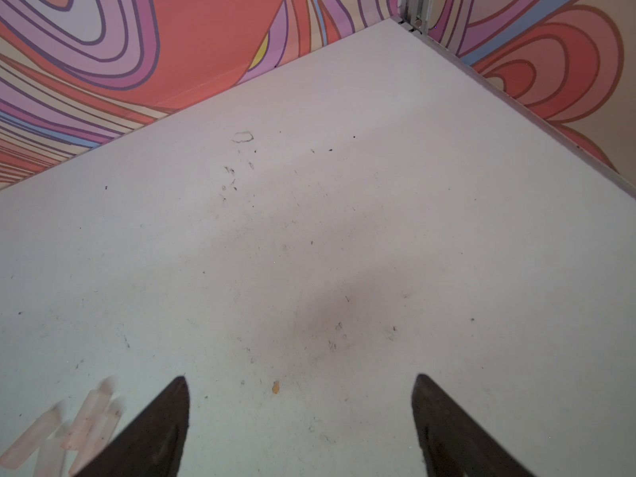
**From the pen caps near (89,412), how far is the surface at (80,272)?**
Approximately 14.2 cm.

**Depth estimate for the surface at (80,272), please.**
Around 27.0 cm.

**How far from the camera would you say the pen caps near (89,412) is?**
The depth is 20.0 cm.

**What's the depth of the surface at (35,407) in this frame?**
Looks like 20.9 cm.

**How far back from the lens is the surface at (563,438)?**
I'd say 17.1 cm.

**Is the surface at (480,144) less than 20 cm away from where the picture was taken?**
No.

